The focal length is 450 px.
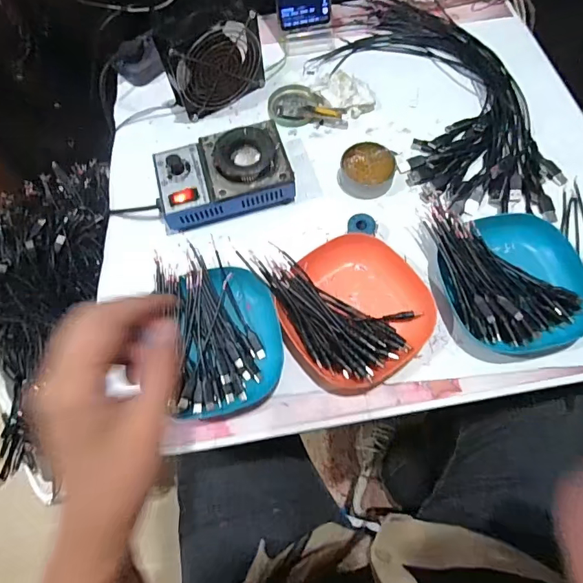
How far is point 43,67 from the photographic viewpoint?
611 mm

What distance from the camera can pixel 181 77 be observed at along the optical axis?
518mm

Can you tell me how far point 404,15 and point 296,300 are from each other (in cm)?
47.7

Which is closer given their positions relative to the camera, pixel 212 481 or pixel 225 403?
pixel 225 403

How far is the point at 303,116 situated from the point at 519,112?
26.7 centimetres

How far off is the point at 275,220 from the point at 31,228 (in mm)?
476

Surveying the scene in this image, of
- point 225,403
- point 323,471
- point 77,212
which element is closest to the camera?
point 225,403

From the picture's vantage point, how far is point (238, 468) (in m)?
0.53

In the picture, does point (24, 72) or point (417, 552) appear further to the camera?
point (24, 72)

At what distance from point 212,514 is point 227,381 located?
0.595 feet

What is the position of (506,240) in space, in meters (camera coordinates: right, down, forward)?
(0.231, -0.056, 0.478)

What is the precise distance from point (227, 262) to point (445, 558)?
12.96 inches

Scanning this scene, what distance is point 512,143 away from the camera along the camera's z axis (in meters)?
0.52

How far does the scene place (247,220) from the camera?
20.11 inches

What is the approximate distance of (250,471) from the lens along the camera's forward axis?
523 millimetres

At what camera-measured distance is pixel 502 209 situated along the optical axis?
0.49 meters

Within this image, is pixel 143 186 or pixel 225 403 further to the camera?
pixel 143 186

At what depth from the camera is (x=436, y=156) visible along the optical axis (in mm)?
519

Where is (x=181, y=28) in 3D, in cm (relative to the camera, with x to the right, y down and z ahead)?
(-12.9, -31.1, 49.3)

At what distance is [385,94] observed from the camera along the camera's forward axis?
1.868 ft

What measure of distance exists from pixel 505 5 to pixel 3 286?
0.90 meters

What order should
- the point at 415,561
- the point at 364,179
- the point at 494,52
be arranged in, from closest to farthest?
the point at 415,561, the point at 364,179, the point at 494,52

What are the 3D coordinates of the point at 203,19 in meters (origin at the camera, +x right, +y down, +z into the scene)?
(-0.105, -0.324, 0.495)
